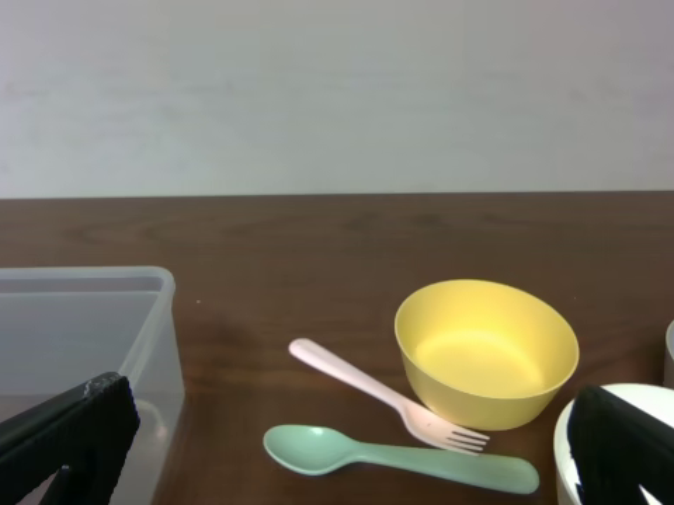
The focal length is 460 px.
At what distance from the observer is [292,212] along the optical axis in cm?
57.4

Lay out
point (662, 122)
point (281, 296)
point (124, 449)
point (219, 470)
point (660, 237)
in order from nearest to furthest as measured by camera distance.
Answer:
1. point (124, 449)
2. point (219, 470)
3. point (281, 296)
4. point (660, 237)
5. point (662, 122)

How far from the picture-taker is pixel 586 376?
12.86 inches

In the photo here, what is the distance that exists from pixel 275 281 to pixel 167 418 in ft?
0.557

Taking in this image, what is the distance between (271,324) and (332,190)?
0.260m

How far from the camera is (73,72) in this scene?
0.530 m

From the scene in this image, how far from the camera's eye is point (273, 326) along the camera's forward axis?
386 mm

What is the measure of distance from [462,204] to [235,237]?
0.287 m

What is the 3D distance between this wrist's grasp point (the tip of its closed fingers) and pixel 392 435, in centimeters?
21.4

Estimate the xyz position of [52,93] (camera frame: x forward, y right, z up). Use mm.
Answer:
(543, -338, 190)

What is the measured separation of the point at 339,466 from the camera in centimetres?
26.2

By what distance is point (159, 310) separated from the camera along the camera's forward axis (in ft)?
0.819

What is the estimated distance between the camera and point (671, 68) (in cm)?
51.8

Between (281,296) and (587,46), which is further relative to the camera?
(587,46)

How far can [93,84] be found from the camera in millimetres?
537

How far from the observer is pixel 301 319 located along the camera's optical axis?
39.4cm

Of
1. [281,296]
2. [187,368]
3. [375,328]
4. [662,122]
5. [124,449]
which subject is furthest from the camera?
[662,122]

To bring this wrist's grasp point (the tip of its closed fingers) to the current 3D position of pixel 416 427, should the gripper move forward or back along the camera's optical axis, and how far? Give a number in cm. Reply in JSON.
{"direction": "forward", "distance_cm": 19.4}

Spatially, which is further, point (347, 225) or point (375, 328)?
point (347, 225)

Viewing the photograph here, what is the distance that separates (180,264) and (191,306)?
0.078 m

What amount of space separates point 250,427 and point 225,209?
34.5cm

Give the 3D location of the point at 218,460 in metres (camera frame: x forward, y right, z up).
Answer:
(0.278, -0.072, -0.127)

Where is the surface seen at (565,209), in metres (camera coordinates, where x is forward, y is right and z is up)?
(0.563, 0.286, 0.054)

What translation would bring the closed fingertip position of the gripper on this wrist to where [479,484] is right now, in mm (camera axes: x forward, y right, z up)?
(158, 78, -96)

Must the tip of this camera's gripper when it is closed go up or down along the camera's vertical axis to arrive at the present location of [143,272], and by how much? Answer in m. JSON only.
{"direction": "up", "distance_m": 0.022}

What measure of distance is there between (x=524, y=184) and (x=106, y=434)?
598 mm

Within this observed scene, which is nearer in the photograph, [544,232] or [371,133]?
[544,232]
